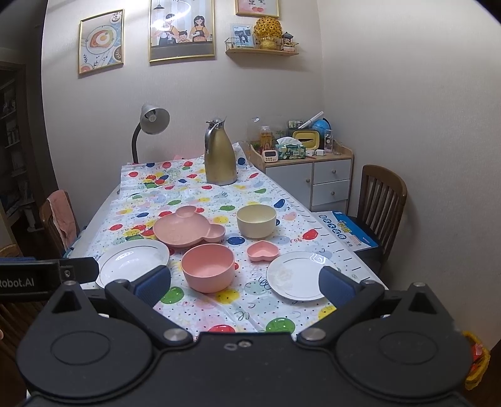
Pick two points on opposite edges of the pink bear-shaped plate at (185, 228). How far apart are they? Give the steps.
Real size ≈ 16.8 cm
Edge pixels: (153, 231), (210, 223)
Size in the image = √((210 − 153)² + (231 − 223)²) = 58 px
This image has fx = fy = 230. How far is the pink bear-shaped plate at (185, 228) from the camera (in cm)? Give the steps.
Distance from the camera = focal length × real size / size in the image = 230 × 16.8 / 58 = 66.6 cm
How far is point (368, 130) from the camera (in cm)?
112.0
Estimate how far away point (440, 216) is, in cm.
76.3
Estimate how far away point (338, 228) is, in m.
1.172
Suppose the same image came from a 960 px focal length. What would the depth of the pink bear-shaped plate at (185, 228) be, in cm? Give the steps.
Distance from the camera = focal length × real size / size in the image = 960 × 16.8 / 58 = 278.1 cm
